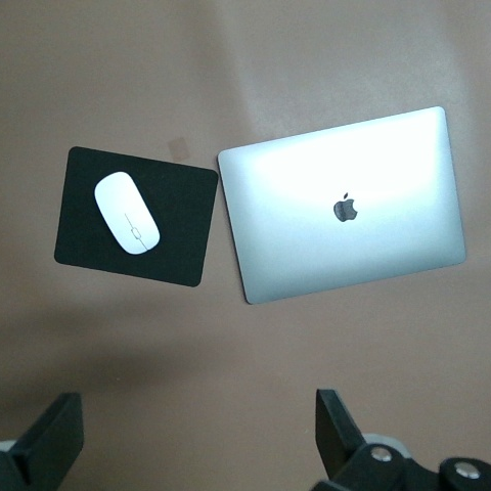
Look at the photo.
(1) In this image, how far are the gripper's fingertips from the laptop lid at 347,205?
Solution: It measures 41.9 cm.
